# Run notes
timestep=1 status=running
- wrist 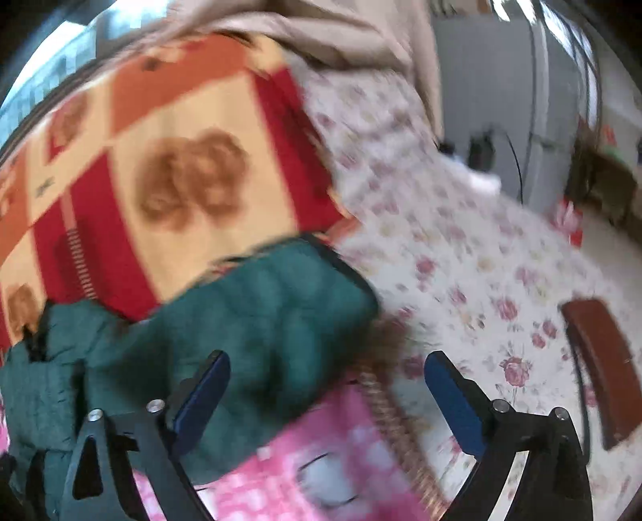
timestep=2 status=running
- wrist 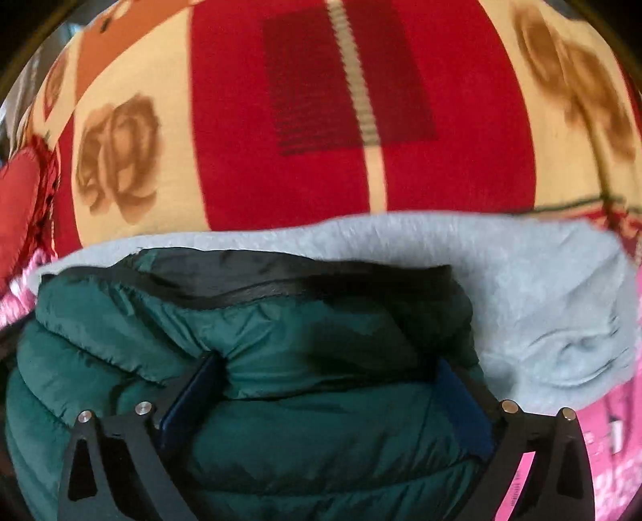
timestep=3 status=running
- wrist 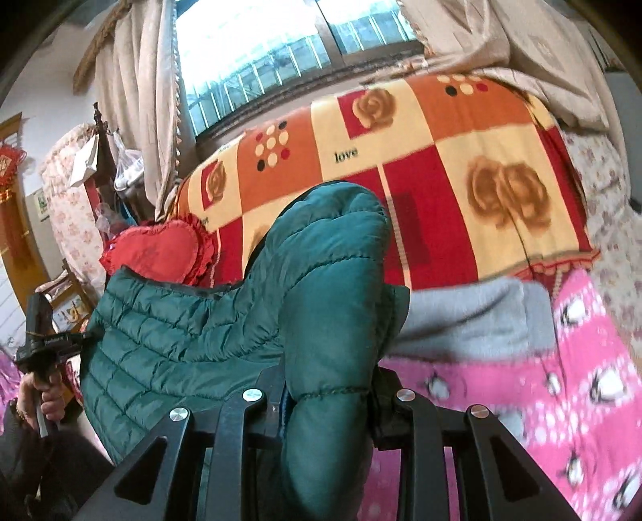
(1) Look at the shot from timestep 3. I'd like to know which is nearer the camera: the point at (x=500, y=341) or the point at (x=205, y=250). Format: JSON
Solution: {"result": "point at (x=500, y=341)"}
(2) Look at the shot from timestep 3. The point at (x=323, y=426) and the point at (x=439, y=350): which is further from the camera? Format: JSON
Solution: {"result": "point at (x=439, y=350)"}
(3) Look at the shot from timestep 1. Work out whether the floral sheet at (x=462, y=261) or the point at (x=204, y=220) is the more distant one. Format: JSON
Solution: {"result": "point at (x=204, y=220)"}
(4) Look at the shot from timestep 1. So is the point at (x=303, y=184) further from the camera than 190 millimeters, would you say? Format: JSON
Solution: {"result": true}
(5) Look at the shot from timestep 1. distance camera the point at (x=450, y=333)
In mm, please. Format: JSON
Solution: {"result_mm": 193}
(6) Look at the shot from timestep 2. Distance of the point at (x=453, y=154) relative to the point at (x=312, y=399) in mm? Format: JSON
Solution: {"result_mm": 175}
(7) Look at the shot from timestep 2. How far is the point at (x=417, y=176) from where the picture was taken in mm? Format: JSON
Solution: {"result_mm": 153}
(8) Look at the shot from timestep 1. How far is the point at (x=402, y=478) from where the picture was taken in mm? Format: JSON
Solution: {"result_mm": 118}
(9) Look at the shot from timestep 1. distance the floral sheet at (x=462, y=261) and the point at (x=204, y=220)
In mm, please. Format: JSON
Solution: {"result_mm": 326}
